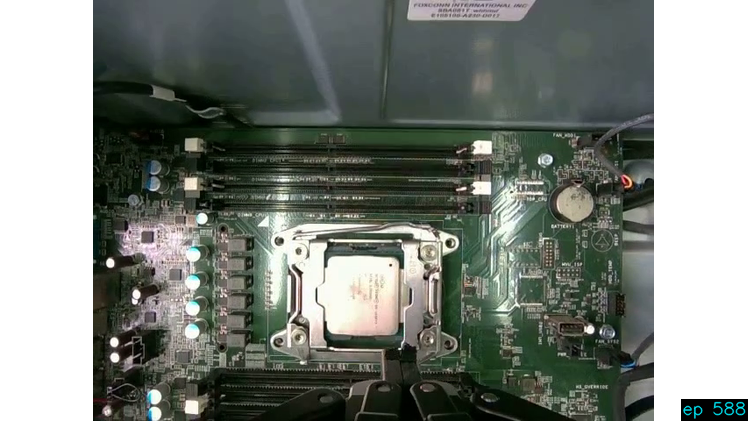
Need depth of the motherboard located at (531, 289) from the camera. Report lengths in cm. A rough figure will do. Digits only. 19
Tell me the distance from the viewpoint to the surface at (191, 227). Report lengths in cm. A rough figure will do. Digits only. 19
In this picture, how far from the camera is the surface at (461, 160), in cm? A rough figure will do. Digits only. 19
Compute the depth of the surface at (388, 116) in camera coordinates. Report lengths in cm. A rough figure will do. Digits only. 18
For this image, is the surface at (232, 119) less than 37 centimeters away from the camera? Yes.
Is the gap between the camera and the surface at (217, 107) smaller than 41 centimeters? Yes.
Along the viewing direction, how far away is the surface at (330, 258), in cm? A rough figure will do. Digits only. 18
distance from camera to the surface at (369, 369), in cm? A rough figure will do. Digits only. 19
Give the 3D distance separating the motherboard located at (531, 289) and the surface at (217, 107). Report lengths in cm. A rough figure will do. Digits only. 19
